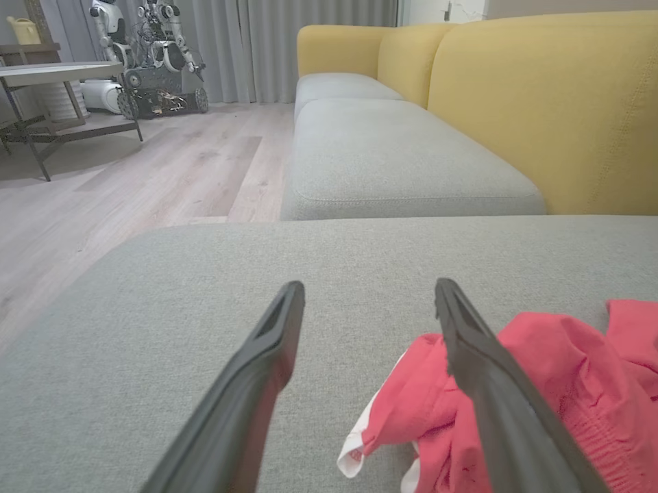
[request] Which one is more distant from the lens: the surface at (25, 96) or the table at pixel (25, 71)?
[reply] The surface at (25, 96)
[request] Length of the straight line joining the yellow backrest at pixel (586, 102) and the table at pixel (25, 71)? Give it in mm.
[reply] 2203 mm
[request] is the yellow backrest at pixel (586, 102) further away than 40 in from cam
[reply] No
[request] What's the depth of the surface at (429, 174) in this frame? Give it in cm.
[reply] 69.3 cm
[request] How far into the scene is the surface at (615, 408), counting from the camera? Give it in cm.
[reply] 14.6 cm
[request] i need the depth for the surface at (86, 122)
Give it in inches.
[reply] 109.3 in
